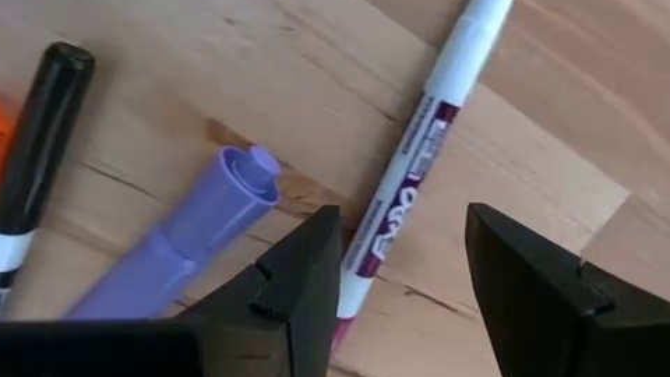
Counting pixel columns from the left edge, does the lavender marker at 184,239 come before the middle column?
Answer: Yes
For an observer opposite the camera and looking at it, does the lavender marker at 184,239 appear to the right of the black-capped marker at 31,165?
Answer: No
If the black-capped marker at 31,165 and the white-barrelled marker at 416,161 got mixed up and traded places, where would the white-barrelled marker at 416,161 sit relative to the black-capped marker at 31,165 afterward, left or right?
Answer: Left
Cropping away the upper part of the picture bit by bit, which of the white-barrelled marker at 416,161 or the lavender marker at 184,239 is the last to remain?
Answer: The lavender marker
